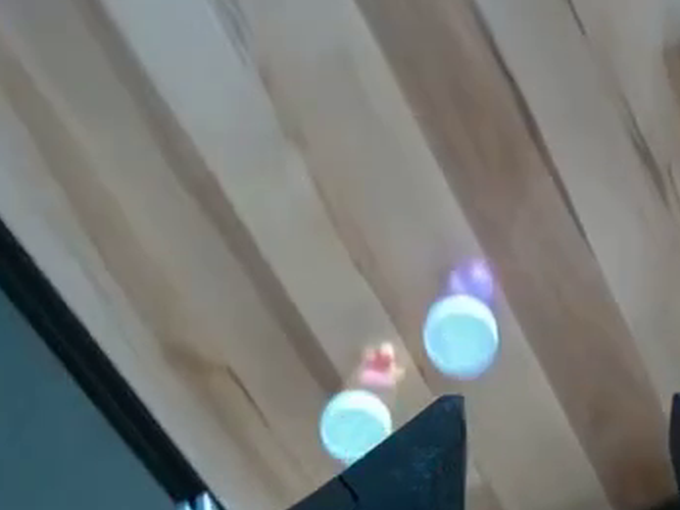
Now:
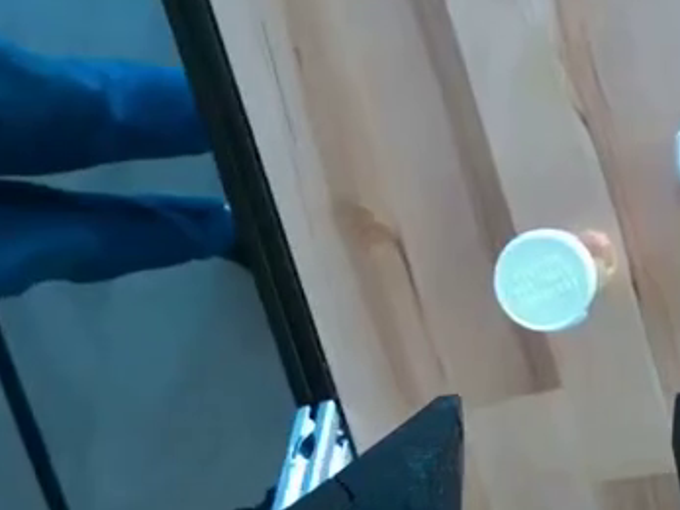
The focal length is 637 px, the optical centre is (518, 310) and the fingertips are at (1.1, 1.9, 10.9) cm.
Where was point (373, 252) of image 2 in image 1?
[211, 382]
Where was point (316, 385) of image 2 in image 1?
[188, 485]
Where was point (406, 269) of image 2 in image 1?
[242, 390]
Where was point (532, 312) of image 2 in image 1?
[351, 450]
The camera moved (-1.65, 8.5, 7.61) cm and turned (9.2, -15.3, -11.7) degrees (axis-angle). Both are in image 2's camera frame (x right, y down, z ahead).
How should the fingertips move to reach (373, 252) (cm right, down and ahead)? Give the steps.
Match in image 1: (211, 382)
Lens distortion: small
With the camera's turn undone = (211, 382) rotated by (-9.2, 15.3, 11.7) degrees = (378, 433)
Parallax in y = 433 - 252 = 181 px
Pixels from centre = 433 - 310 = 123 px
Depth = (focal length × move down - pixels from centre × move ahead) / parallax = (637 × 8.5 - 123 × 7.61) / 181 = (5414.5 - 936.03) / 181 = 4478.47 / 181 = 24.7 cm
Right of the camera = (x - centre x) × depth / focal length = (373 - 518) × 24.7 / 637 = -5.6 cm
Down from the camera = (y - centre y) × depth / focal length = (252 - 310) × 24.7 / 637 = -2.2 cm
Offset = (right, down, depth) - fingertips = (-5.6, -2.2, 24.7) - (1.1, 1.9, 10.9) = (-6.7, -4.1, 13.8) cm
Is that point where the fingertips would close? no
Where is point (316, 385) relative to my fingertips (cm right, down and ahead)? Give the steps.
Match in image 1: (188, 485)
Lens distortion: small
With the camera's turn undone = (188, 485) rotated by (-9.2, 15.3, 11.7) degrees = (335, 525)
Parallax in y = 525 - 385 = 140 px
Pixels from centre = 525 - 310 = 215 px
Depth = (focal length × move down - pixels from centre × move ahead) / parallax = (637 × 8.5 - 215 × 7.61) / 140 = (5414.5 - 1636.15) / 140 = 3778.35 / 140 = 27.0 cm
Right of the camera = (x - centre x) × depth / focal length = (316 - 518) × 27.0 / 637 = -8.6 cm
Down from the camera = (y - centre y) × depth / focal length = (385 - 310) × 27.0 / 637 = 3.2 cm
Offset = (right, down, depth) - fingertips = (-8.6, 3.2, 27.0) - (1.1, 1.9, 10.9) = (-9.7, 1.3, 16.1) cm
Is that point where the fingertips would close? no
